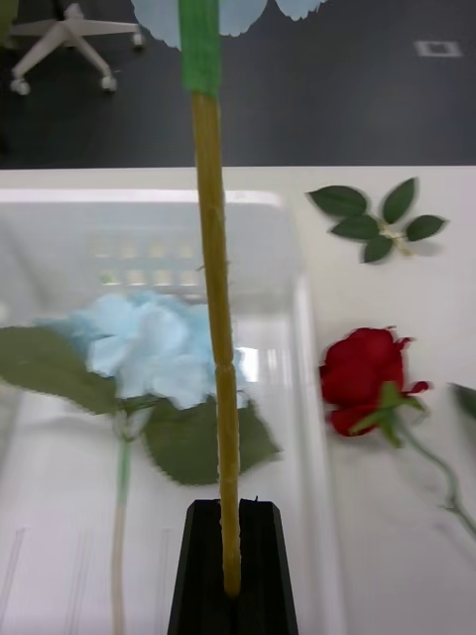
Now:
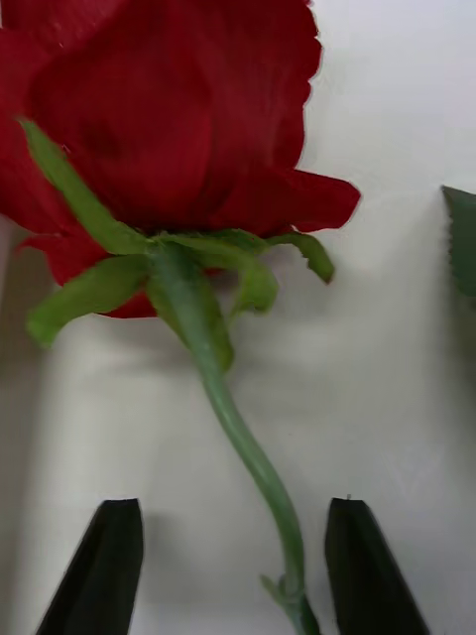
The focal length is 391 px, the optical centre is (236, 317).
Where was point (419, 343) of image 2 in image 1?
[453, 437]
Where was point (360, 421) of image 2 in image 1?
[440, 467]
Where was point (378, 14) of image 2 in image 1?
[410, 318]
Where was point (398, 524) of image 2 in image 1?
[463, 504]
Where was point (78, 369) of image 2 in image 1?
[333, 454]
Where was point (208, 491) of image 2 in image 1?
[393, 498]
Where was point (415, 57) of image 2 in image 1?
[426, 333]
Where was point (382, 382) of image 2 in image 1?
[444, 452]
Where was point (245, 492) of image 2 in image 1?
[406, 497]
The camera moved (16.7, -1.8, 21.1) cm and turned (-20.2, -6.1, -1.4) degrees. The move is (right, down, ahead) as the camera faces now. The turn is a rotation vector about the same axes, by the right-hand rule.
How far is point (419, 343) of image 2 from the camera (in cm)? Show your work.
Same point in image 1: (453, 437)
Lens distortion: small
Corrected for the turn = (453, 437) rotated by (20.2, 6.1, 1.4) degrees = (498, 304)
Disparity in x = 498 - 419 = 79 px
Pixels from centre = 498 - 236 = 262 px
Depth = (focal length * move right - pixels from centre * move ahead) / disparity = (391 * 16.7 - 262 * 21.1) / 79 = (6529.7 - 5528.2) / 79 = 1001.5 / 79 = 12.7 cm
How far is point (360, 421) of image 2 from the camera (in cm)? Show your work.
Same point in image 1: (440, 467)
Lens distortion: small
Corrected for the turn = (440, 467) rotated by (20.2, 6.1, 1.4) degrees = (477, 332)
Disparity in x = 477 - 360 = 117 px
Pixels from centre = 477 - 236 = 241 px
Depth = (focal length * move right - pixels from centre * move ahead) / disparity = (391 * 16.7 - 241 * 21.1) / 117 = (6529.7 - 5085.1) / 117 = 1444.6 / 117 = 12.3 cm
